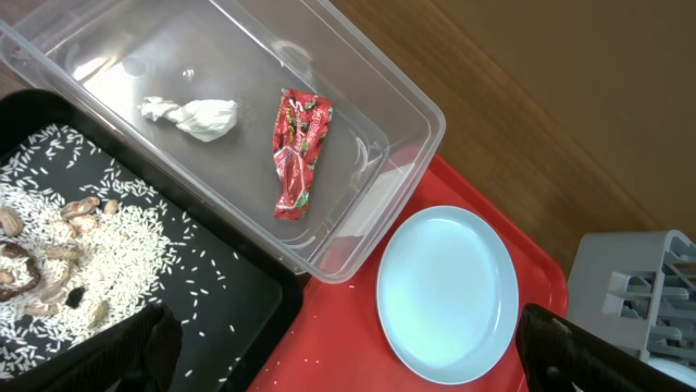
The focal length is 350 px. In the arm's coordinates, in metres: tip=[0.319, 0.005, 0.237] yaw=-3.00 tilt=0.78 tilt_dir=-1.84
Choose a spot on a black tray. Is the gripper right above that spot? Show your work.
Black tray: pixel (257, 305)
Going straight down, the gripper lands at: (244, 294)
Error right in the picture ≈ 0.012 m
Error up in the picture ≈ -0.010 m
Picture right, in the arm's axes = (cos(yaw), sin(yaw)) = (cos(-3.00), sin(-3.00)) = (-0.990, -0.141)
Picture up, in the arm's axes = (-sin(yaw), cos(yaw)) = (0.141, -0.990)
Move = error right * picture right + error up * picture up = 0.012 * (-0.990, -0.141) + (-0.010) * (0.141, -0.990) = (-0.013, 0.008) m
Goal = tip + move = (0.319, 0.005) + (-0.013, 0.008) = (0.306, 0.013) m
Length of the move = sqrt((-0.013)^2 + 0.008^2) = 0.015 m
Lined up (within 0.02 m)? 0.015 < 0.02, so yes
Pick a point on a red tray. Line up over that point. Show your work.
Red tray: pixel (334, 357)
Going straight down, the gripper lands at: (244, 294)
Error right in the picture ≈ 0.088 m
Error up in the picture ≈ -0.058 m
Picture right, in the arm's axes = (cos(yaw), sin(yaw)) = (cos(-3.00), sin(-3.00)) = (-0.990, -0.141)
Picture up, in the arm's axes = (-sin(yaw), cos(yaw)) = (0.141, -0.990)
Move = error right * picture right + error up * picture up = 0.088 * (-0.990, -0.141) + (-0.058) * (0.141, -0.990) = (-0.095, 0.045) m
Goal = tip + move = (0.319, 0.005) + (-0.095, 0.045) = (0.224, 0.050) m
Length of the move = sqrt((-0.095)^2 + 0.045^2) = 0.105 m
Lined up to begin with (within 0.02 m)? 0.105 >= 0.02, so no
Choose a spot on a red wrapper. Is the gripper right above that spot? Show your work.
Red wrapper: pixel (306, 110)
Going straight down, the gripper lands at: (244, 294)
Error right in the picture ≈ 0.044 m
Error up in the picture ≈ 0.183 m
Picture right, in the arm's axes = (cos(yaw), sin(yaw)) = (cos(-3.00), sin(-3.00)) = (-0.990, -0.141)
Picture up, in the arm's axes = (-sin(yaw), cos(yaw)) = (0.141, -0.990)
Move = error right * picture right + error up * picture up = 0.044 * (-0.990, -0.141) + 0.183 * (0.141, -0.990) = (-0.018, -0.187) m
Goal = tip + move = (0.319, 0.005) + (-0.018, -0.187) = (0.301, -0.182) m
Length of the move = sqrt((-0.018)^2 + (-0.187)^2) = 0.188 m
Lined up (within 0.02 m)? 0.188 >= 0.02, so no
